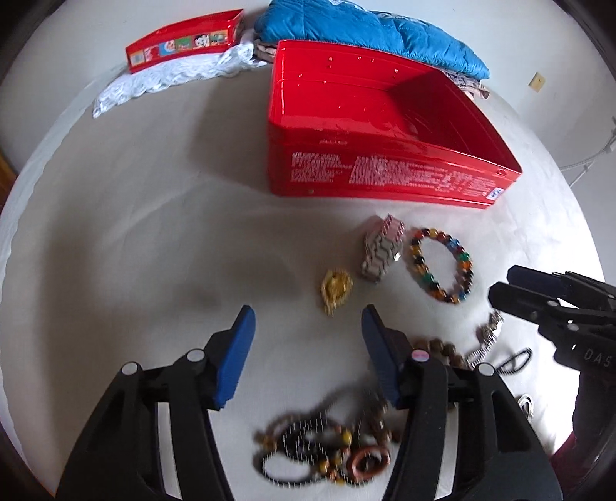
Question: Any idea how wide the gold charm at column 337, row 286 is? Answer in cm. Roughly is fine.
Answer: 2 cm.

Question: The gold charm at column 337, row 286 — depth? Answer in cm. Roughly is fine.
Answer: 16 cm.

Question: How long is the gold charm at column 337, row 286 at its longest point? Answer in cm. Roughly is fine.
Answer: 3 cm.

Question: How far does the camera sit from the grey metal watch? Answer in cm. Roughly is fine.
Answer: 16 cm.

